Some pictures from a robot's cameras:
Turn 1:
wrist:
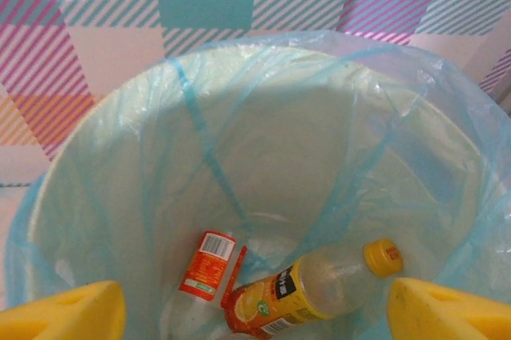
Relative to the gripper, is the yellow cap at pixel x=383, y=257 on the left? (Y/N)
N

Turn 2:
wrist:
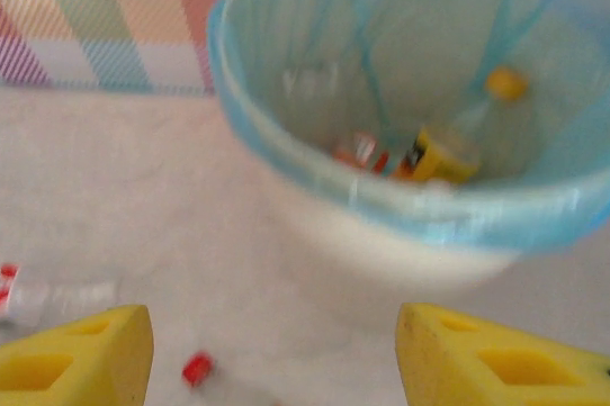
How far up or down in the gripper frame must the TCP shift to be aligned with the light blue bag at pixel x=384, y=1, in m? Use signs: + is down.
-0.03

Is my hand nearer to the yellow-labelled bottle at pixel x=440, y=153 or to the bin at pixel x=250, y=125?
bin

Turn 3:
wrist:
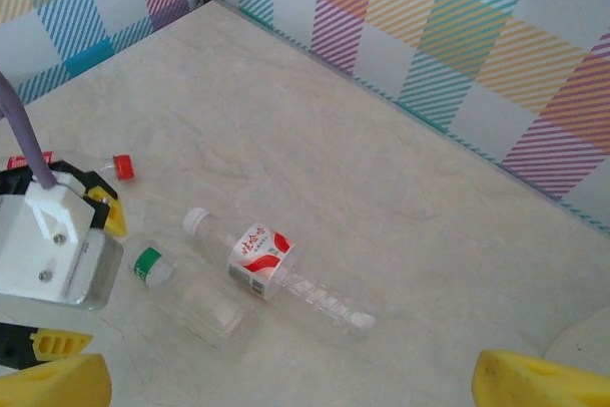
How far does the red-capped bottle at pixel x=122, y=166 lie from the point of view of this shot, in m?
0.47

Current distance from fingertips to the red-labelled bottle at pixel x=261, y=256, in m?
0.29

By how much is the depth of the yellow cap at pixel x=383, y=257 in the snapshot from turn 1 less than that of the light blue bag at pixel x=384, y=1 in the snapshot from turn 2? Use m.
0.11

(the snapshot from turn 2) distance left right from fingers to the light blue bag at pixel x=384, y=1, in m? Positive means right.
+0.10

